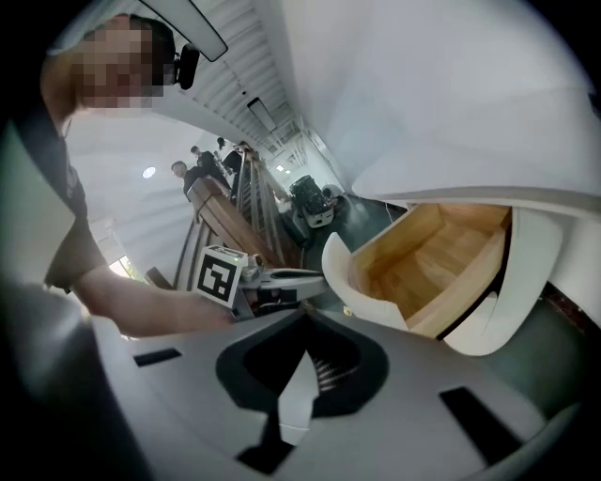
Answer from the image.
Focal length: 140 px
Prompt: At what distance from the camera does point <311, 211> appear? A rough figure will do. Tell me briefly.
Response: Close to 3.4 m.

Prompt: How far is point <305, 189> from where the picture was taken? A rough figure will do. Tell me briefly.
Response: Maybe 3.2 m.

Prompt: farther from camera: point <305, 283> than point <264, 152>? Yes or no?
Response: No

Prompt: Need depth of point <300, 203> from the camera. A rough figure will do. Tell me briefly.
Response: Roughly 3.3 m.

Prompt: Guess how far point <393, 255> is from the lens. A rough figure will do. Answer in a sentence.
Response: Point <393, 255> sits about 0.3 m away.

